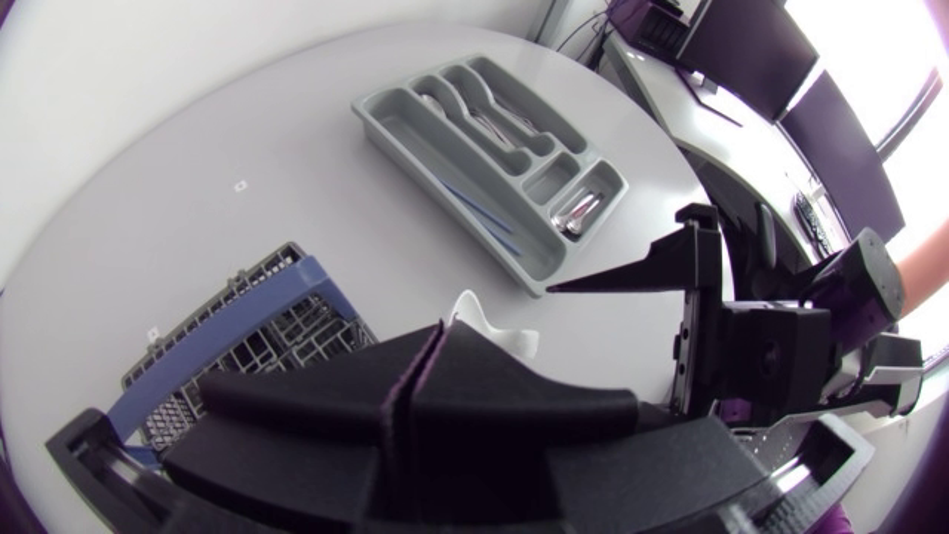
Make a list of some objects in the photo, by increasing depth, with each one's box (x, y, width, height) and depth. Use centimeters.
1. dishwasher cutlery basket: [122, 243, 255, 211], 22.5 cm
2. gray cutlery tray: [351, 56, 278, 241], 49.4 cm

